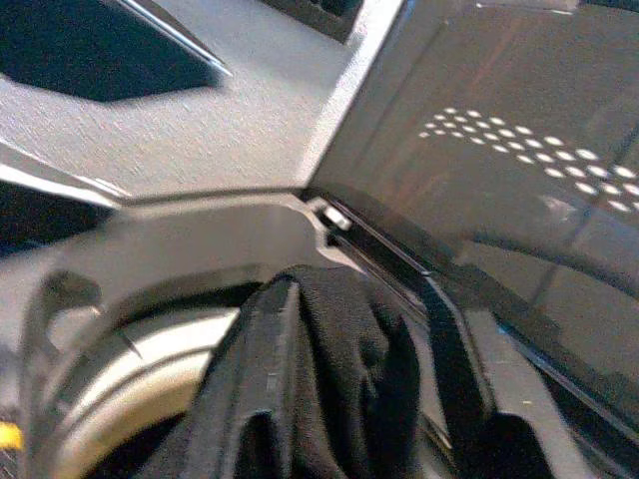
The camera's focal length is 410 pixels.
Give me the depth of point column 255, row 324. Roughly is fine.
=> ~3 in
Give me the depth of point column 56, row 126. Roughly is fine.
=> ~15 in
Give me the depth of point column 28, row 388. Roughly is fine.
=> ~9 in
Give me the depth of point column 352, row 412. Roughly is fine.
=> ~4 in
Give me the depth of point column 426, row 210. Roughly is fine.
=> ~14 in
Give me the depth of point column 342, row 193. Roughly is fine.
=> ~17 in
So how far away from us is point column 484, row 106 in this picture? Roughly is fine.
=> ~13 in
What's the length of the vector from point column 28, row 388 to point column 426, row 210? Roughly is fine.
=> ~12 in
